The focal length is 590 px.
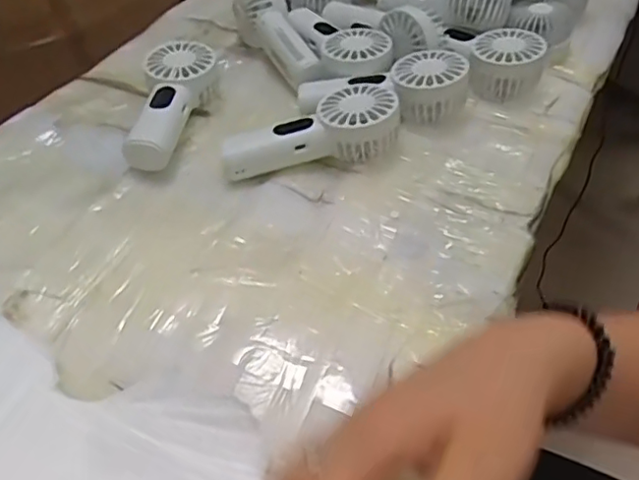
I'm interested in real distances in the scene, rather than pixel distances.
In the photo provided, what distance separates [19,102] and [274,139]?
4.380 feet

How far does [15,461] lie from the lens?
31.6cm

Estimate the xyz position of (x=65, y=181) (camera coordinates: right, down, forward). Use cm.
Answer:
(-20.0, -4.6, 46.7)

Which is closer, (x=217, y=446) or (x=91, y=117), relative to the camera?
(x=217, y=446)

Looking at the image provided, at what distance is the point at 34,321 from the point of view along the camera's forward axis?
37.4 centimetres

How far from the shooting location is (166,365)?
0.347 m

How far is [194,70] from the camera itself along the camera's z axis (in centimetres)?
49.4

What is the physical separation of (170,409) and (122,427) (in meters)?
0.028

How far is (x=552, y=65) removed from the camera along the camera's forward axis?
0.542 meters

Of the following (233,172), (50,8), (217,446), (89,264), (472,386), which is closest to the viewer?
(472,386)

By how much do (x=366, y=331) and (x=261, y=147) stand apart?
0.167 m

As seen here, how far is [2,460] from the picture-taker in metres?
0.316

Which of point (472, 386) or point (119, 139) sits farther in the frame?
point (119, 139)

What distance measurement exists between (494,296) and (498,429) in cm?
17.2

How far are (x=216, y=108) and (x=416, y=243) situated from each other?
22.7cm

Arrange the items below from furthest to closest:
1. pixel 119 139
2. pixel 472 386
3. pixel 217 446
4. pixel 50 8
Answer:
1. pixel 50 8
2. pixel 119 139
3. pixel 217 446
4. pixel 472 386

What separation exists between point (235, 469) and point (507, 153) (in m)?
0.315

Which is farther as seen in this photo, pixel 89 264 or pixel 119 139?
pixel 119 139

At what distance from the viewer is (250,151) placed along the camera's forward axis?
0.444 metres

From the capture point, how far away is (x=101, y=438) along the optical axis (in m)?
0.326

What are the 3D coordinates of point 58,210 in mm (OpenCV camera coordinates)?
(-196, -22, 445)

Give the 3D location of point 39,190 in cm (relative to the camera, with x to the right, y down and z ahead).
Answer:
(-21.8, -3.9, 46.2)

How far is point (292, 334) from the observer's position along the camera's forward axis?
35.3 centimetres
